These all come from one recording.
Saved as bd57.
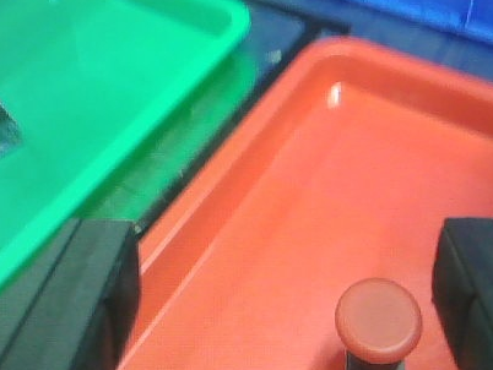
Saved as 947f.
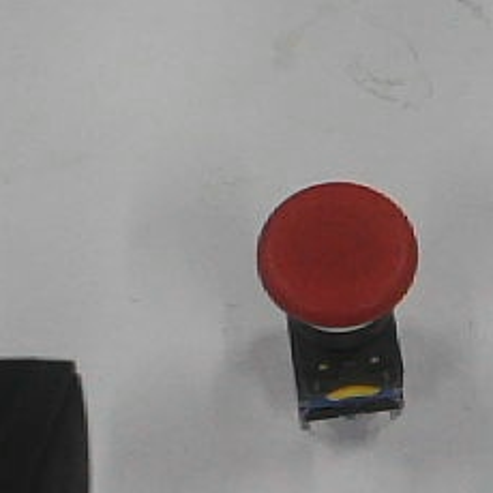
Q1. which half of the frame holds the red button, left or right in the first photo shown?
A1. right

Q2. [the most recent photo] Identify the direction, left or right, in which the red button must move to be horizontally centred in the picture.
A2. left

